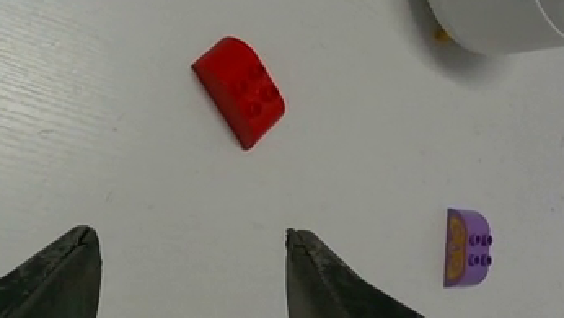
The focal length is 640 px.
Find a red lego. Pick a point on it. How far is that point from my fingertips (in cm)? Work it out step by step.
Where the fingertips would meet: pixel (191, 243), depth ≈ 14.9 cm
Red lego: pixel (232, 74), depth ≈ 37.1 cm
Ahead = object depth - fingertip depth = 37.1 - 14.9 = 22.2 cm
Right of the fingertips ≈ 1.6 cm
Down from the fingertips ≈ -7.3 cm
Distance = √(ahead² + right² + down²) = √(22.2² + 1.6² + (-7.3)²) = 23.4 cm
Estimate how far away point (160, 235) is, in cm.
36.3
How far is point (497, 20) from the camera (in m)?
0.45
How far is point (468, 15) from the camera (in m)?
0.46
